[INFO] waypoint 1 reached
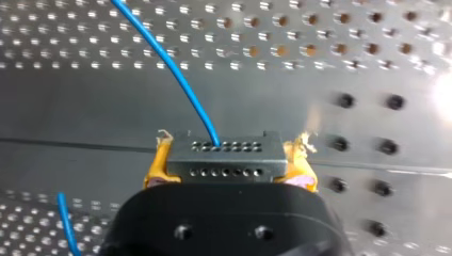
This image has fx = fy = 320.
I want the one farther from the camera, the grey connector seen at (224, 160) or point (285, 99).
Point (285, 99).
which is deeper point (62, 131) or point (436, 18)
Point (62, 131).
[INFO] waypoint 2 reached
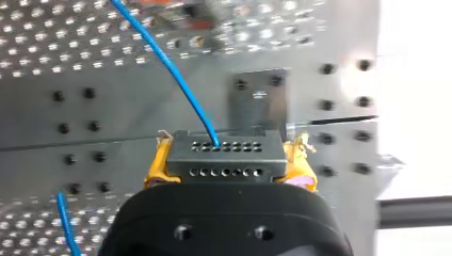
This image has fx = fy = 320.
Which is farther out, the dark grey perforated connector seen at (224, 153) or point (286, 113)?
Point (286, 113).
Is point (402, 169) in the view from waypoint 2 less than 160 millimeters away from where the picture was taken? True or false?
False.
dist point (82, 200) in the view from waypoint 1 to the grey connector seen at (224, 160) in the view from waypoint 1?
233 millimeters.
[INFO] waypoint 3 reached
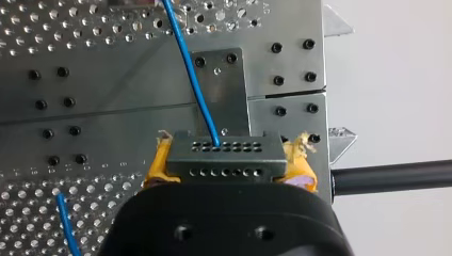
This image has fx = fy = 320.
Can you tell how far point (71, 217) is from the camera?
356 millimeters.
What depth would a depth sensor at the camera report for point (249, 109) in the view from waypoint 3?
316 millimeters.
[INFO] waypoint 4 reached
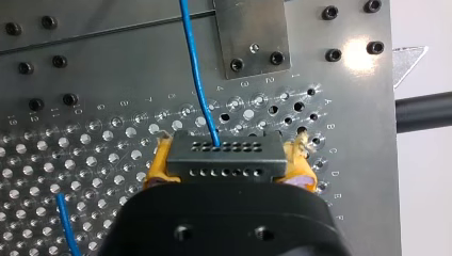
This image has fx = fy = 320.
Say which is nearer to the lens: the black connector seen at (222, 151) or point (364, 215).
The black connector seen at (222, 151).
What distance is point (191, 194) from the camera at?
84 millimeters.
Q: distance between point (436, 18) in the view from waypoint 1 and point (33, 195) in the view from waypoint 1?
361 millimeters.
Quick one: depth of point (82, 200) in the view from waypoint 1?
296 millimeters.
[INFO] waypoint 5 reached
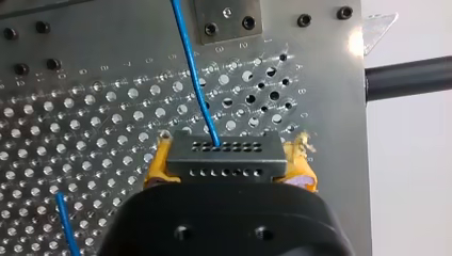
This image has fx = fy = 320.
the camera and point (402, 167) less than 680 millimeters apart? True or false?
True.
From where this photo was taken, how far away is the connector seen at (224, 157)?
115 millimeters.
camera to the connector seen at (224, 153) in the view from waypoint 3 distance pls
116 millimeters.
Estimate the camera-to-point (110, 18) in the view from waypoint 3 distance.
309 millimeters.
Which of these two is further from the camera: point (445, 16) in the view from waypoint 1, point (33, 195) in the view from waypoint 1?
Point (33, 195) in the view from waypoint 1.
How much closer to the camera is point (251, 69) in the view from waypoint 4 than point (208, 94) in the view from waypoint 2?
42 millimeters.
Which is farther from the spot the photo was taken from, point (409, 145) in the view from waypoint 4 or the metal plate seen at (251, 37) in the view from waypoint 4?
Point (409, 145) in the view from waypoint 4.
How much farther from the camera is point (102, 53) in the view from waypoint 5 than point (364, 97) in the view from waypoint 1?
56 millimeters.
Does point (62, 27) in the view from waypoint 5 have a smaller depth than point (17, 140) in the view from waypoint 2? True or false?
True.
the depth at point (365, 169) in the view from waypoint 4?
263 millimeters.
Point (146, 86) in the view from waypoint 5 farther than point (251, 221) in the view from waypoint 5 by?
202 millimeters.
